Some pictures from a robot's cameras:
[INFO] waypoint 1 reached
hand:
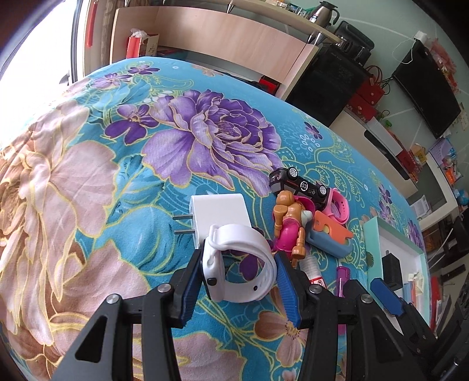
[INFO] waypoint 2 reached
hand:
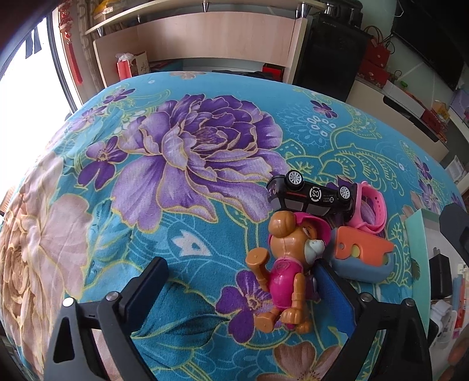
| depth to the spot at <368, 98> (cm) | 81 |
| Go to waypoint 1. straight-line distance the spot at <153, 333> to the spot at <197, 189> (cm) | 13 |
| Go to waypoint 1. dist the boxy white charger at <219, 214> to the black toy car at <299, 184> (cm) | 10 |
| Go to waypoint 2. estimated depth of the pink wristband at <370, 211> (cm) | 15 |
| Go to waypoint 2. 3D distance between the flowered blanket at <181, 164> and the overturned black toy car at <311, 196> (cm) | 11 |
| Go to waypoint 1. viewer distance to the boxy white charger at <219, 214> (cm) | 13 |
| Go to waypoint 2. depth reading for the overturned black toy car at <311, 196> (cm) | 12 |
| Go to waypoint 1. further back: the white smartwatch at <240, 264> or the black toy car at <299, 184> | black toy car |
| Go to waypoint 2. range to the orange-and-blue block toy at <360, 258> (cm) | 11 |
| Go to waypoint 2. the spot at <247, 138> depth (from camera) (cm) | 18 |
